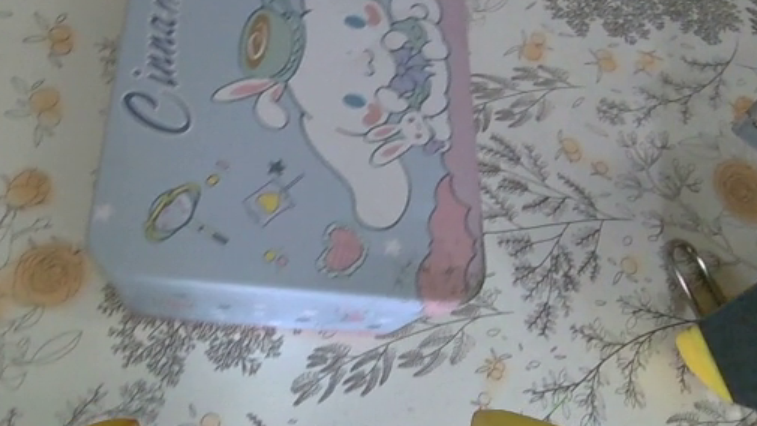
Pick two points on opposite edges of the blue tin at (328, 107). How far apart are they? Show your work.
True size ≈ 12.7 cm
Opposite edges: (114, 85), (474, 123)
Size in pixels = √((474 - 114)² + (123 - 85)²) = 362 px
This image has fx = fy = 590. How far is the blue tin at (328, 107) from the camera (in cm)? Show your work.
Depth = focal length · true size / size in pixels = 590 · 12.7 / 362 = 20.7 cm
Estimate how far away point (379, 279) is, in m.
0.187
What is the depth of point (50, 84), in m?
0.270
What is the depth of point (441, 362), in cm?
26.0
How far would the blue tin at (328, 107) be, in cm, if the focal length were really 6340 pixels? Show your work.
Depth = focal length · true size / size in pixels = 6340 · 12.7 / 362 = 222.4 cm
